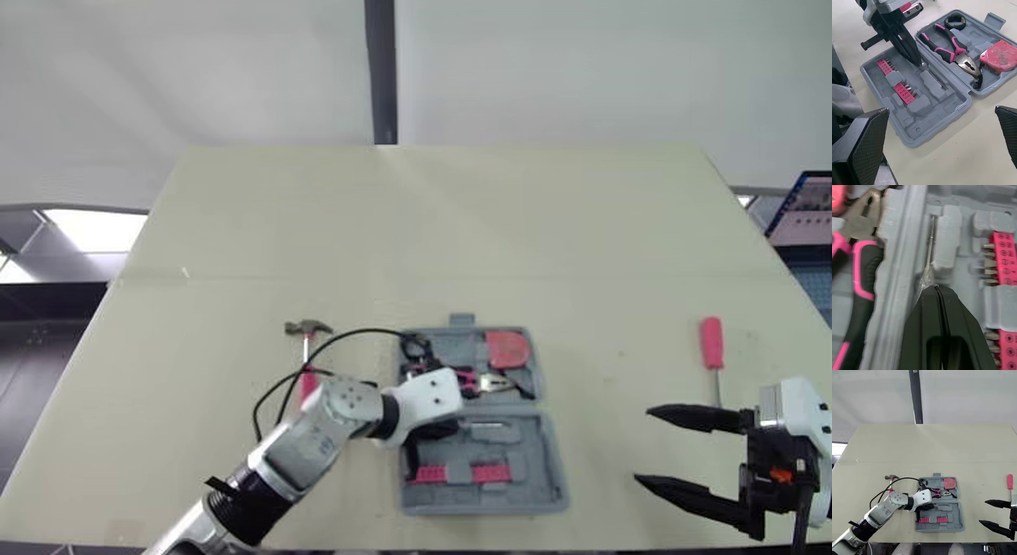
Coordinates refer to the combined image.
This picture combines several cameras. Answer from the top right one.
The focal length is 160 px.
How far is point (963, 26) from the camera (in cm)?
33.0
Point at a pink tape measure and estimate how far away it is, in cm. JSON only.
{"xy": [1003, 54], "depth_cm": 26.2}
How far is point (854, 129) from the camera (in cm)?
6.9
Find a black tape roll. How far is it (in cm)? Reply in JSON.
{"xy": [954, 20], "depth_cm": 34.6}
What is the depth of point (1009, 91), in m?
0.254
